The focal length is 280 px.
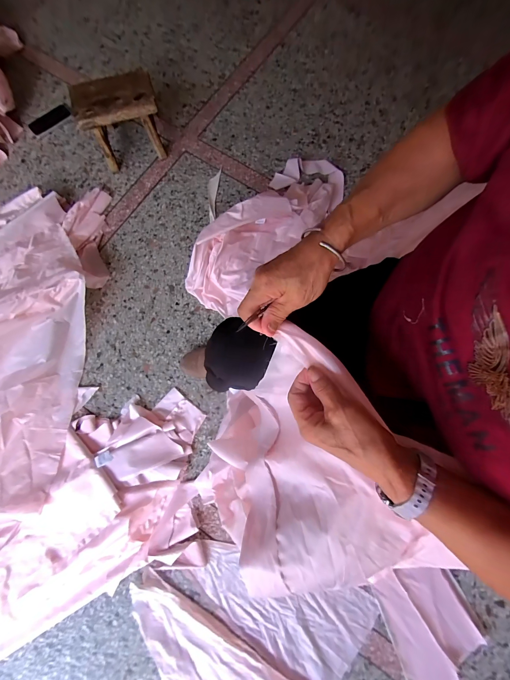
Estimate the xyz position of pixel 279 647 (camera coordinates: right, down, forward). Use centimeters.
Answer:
(6.0, 76.1, 69.0)

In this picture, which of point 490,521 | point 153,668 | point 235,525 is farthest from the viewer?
point 153,668

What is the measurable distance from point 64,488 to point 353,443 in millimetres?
823

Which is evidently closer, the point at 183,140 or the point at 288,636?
the point at 288,636

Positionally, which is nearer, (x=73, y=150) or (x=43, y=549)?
(x=43, y=549)

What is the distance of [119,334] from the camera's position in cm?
88.0

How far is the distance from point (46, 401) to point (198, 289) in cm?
54.7

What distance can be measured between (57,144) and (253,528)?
1.36m

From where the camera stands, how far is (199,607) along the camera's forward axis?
718mm

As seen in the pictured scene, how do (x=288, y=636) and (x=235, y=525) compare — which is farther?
(x=288, y=636)

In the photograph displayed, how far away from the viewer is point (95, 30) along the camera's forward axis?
1.13 meters

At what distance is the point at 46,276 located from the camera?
0.82 meters

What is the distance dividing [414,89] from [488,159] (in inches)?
48.45

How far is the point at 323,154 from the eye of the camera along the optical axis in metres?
1.03

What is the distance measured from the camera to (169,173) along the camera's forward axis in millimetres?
1010

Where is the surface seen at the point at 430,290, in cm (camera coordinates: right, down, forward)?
(17.1, -4.8, 27.2)

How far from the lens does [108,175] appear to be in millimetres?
1005

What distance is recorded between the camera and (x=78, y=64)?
43.26 inches

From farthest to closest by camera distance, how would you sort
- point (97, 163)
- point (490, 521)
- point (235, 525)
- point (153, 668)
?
point (97, 163) → point (153, 668) → point (235, 525) → point (490, 521)

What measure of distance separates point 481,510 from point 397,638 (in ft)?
2.51

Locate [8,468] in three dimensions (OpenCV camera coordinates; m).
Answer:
(-0.663, 0.345, 0.749)

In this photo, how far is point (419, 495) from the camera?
0.851 ft

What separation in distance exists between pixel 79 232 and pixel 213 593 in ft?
3.72
